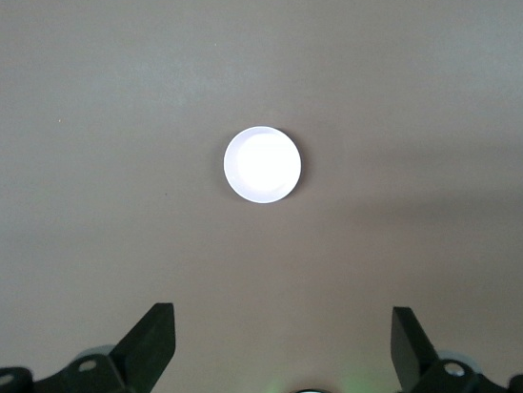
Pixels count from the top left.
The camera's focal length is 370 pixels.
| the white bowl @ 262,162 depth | 0.608 meters |
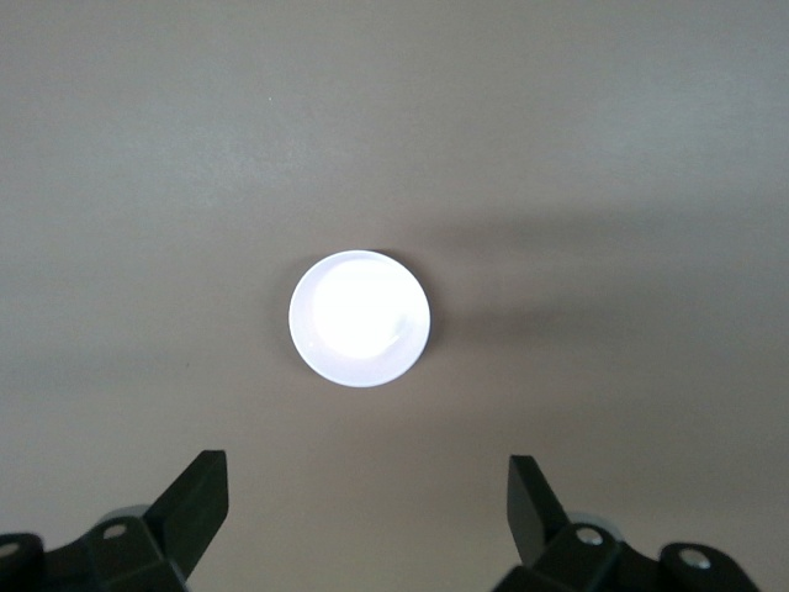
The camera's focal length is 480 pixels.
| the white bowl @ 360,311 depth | 0.440 meters |
